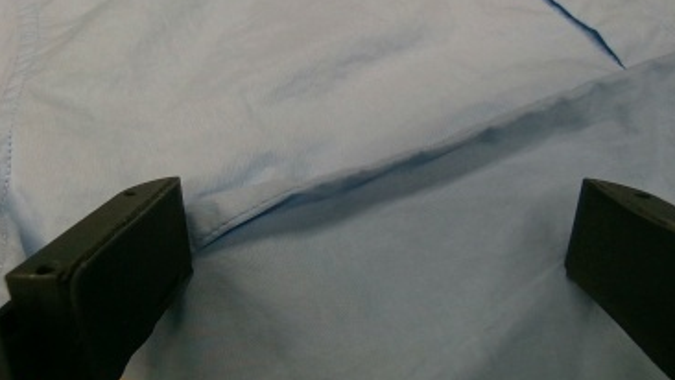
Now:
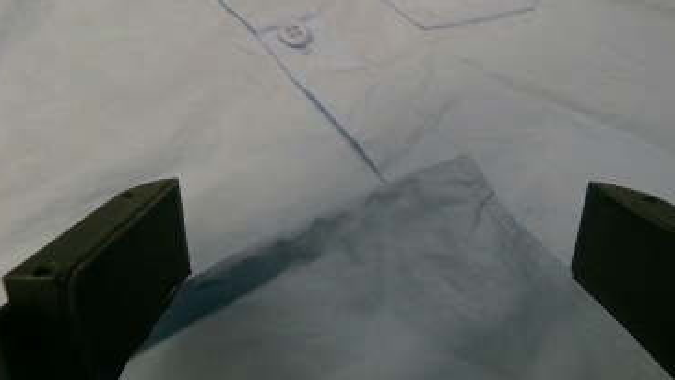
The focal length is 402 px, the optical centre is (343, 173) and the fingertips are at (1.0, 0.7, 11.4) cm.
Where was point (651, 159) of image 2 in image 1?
out of view
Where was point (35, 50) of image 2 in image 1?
out of view
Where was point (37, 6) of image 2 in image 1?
out of view
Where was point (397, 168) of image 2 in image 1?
[641, 57]
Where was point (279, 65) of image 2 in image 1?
out of view
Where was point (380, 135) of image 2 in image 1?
[619, 27]
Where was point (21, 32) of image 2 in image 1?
out of view
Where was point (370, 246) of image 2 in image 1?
[645, 117]
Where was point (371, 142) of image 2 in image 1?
[611, 33]
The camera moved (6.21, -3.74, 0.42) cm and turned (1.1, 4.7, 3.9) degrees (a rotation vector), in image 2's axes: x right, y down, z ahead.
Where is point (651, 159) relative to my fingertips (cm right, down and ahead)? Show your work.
Same point in image 1: out of view, so can't triangulate
Depth by eye: about 13.1 cm
Right of the camera: about 10.2 cm
Down from the camera: about -0.5 cm
From the fingertips = (right, down, depth) - fingertips = (10.2, -0.5, 13.1) - (1.0, 0.7, 11.4) = (9.2, -1.2, 1.7) cm
Between the fingers? no
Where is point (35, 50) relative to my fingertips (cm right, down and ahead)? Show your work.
Same point in image 1: out of view, so can't triangulate
Depth by eye: about 14.3 cm
Right of the camera = (x - centre x) * depth / focal length = (35 - 343) * 14.3 / 402 = -11.0 cm
Down from the camera = (y - centre y) * depth / focal length = (50 - 173) * 14.3 / 402 = -4.4 cm
From the fingertips = (right, down, depth) - fingertips = (-11.0, -4.4, 14.3) - (1.0, 0.7, 11.4) = (-12.0, -5.1, 2.9) cm
Between the fingers? no
